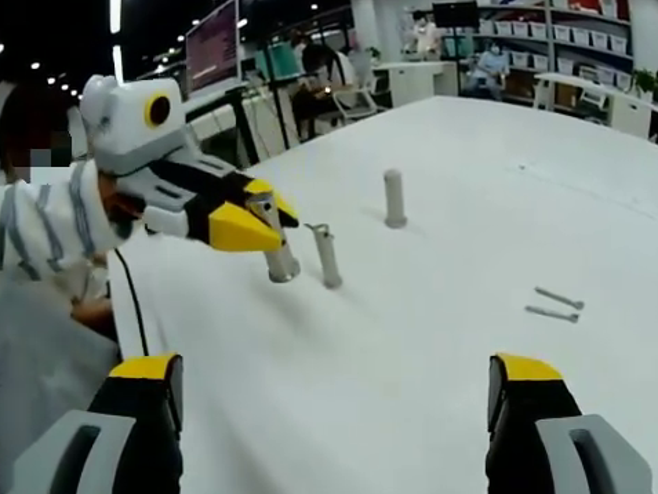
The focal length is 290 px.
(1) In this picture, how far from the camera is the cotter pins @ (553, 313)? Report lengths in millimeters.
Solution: around 188 mm
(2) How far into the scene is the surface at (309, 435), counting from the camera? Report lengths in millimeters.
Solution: around 163 mm
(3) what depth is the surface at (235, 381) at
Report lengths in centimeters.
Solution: around 20 cm
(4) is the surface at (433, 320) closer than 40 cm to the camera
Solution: yes
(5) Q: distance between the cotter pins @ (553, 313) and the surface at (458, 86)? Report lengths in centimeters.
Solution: around 390 cm
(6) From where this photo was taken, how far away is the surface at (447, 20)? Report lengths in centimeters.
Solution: around 265 cm
